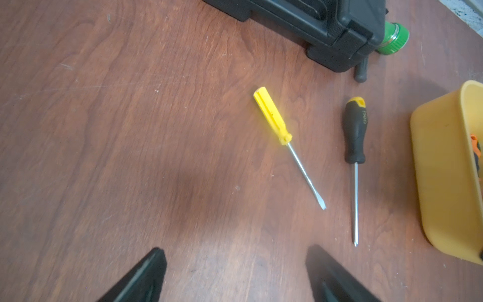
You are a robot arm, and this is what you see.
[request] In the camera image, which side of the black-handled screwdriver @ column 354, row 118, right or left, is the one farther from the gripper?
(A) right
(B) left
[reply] A
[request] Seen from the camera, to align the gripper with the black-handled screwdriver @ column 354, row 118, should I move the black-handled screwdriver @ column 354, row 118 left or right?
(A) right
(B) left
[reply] B
